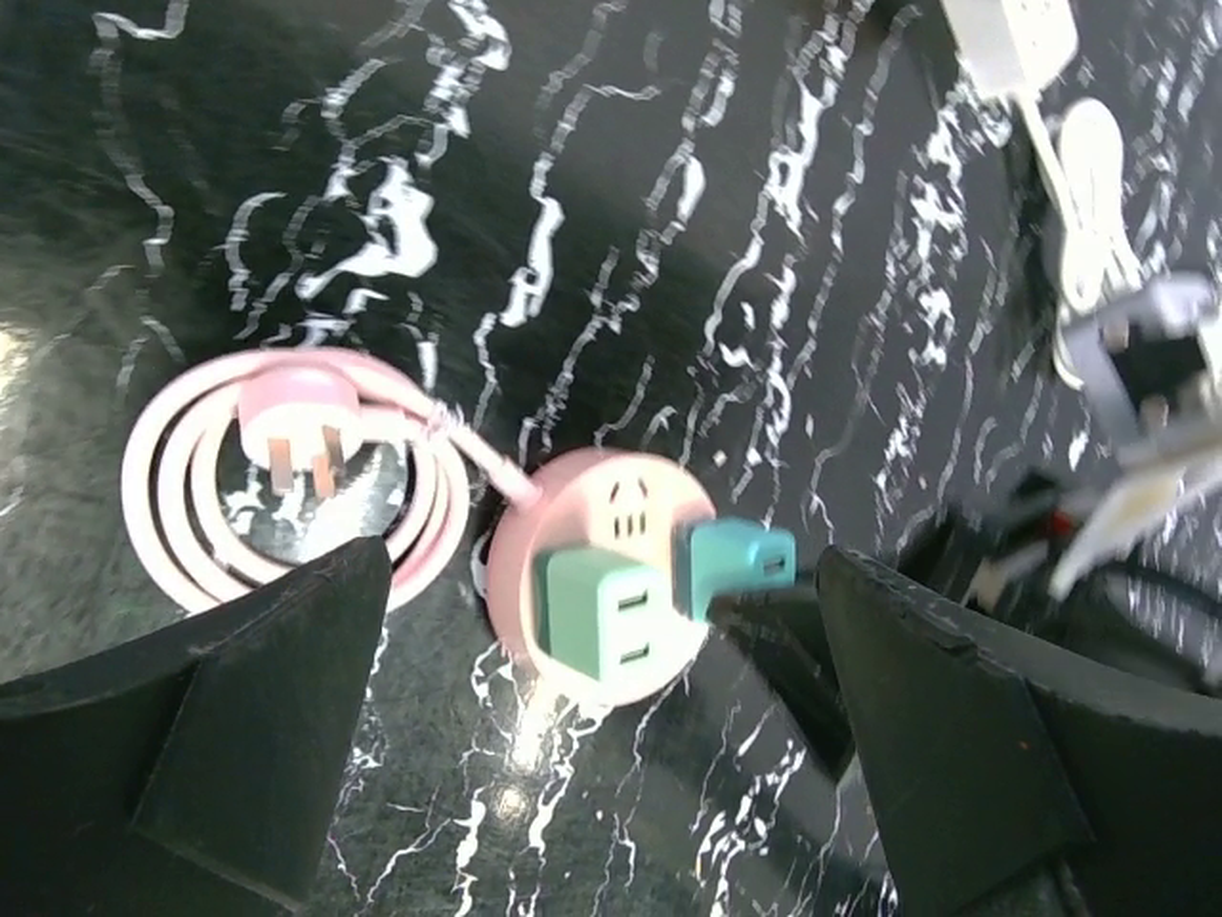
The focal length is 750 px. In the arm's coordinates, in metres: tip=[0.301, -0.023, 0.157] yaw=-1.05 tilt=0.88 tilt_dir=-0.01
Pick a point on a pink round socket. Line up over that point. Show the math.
Pink round socket: pixel (592, 488)
Where the gripper would land: (399, 470)
Offset right in the image ≈ 0.066 m
Offset up in the image ≈ -0.008 m
Image right, in the arm's axes = (cos(yaw), sin(yaw)) = (cos(-1.05), sin(-1.05)) = (0.498, -0.867)
Image up, in the arm's axes = (-sin(yaw), cos(yaw)) = (0.867, 0.498)
Move = offset right × image right + offset up × image up = 0.066 × (0.498, -0.867) + (-0.008) × (0.867, 0.498) = (0.026, -0.061) m
New position = tip + move = (0.301, -0.023) + (0.026, -0.061) = (0.327, -0.084) m
Length of the move = √(0.026² + (-0.061)²) = 0.066 m
Lined up to begin with (within 0.02 m)? 0.066 ≥ 0.02, so no
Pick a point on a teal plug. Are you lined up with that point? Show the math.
Teal plug: pixel (722, 554)
Where the gripper would land: (399, 470)
Offset right in the image ≈ 0.105 m
Offset up in the image ≈ -0.032 m
Image right, in the arm's axes = (cos(yaw), sin(yaw)) = (cos(-1.05), sin(-1.05)) = (0.498, -0.867)
Image up, in the arm's axes = (-sin(yaw), cos(yaw)) = (0.867, 0.498)
Move = offset right × image right + offset up × image up = 0.105 × (0.498, -0.867) + (-0.032) × (0.867, 0.498) = (0.025, -0.107) m
New position = tip + move = (0.301, -0.023) + (0.025, -0.107) = (0.326, -0.130) m
Length of the move = √(0.025² + (-0.107)²) = 0.110 m
Lined up (within 0.02 m)? 0.110 ≥ 0.02, so no
